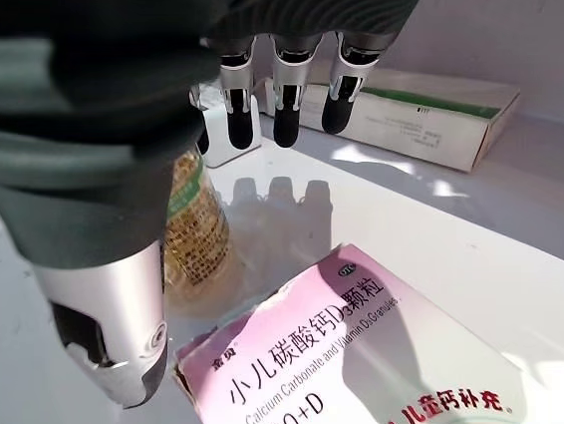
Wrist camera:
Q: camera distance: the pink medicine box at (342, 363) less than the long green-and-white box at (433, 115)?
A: yep
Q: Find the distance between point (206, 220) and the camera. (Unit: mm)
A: 120 millimeters
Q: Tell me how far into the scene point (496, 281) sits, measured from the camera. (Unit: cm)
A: 13.5 centimeters
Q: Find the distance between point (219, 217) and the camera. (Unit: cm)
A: 13.0 centimeters
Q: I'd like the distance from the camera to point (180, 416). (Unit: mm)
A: 100 millimeters
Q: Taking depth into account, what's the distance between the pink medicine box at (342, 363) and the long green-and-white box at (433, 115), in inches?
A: 6.5 inches
